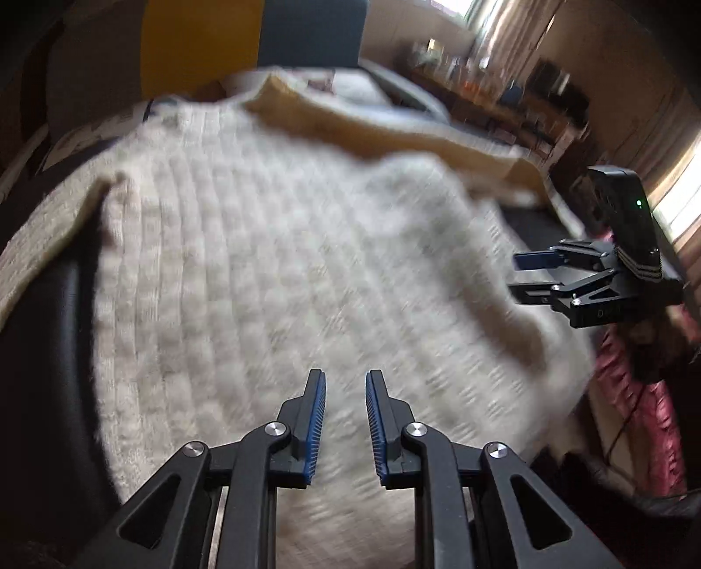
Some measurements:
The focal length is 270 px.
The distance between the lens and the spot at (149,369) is 0.127 m.
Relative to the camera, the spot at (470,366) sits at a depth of 0.181 m.
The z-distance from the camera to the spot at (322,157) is 0.258 m.
